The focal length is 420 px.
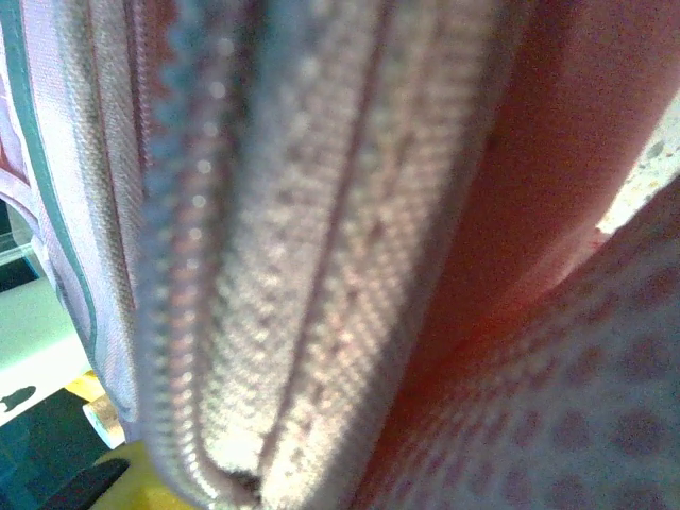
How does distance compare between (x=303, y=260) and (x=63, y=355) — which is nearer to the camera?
(x=303, y=260)

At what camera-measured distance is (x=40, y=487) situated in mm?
671

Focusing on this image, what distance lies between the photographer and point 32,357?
505mm

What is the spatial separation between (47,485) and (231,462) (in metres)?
0.843

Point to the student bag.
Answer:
(499, 159)

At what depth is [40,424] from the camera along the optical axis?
2.317 ft

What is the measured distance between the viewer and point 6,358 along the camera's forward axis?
1.610ft

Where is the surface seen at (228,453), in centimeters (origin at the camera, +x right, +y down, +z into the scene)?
(-1.7, 2.9, 6.1)

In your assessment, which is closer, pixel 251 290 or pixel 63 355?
pixel 251 290

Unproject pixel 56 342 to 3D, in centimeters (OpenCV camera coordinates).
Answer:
(-36.2, 10.6, 52.4)

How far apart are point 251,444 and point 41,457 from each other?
33.47 inches

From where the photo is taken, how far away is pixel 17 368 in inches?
19.41

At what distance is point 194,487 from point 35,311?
0.611 metres

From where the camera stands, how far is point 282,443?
2.40 inches

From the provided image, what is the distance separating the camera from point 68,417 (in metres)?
0.728

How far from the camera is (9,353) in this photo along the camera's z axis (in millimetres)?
495

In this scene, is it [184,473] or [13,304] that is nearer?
[184,473]
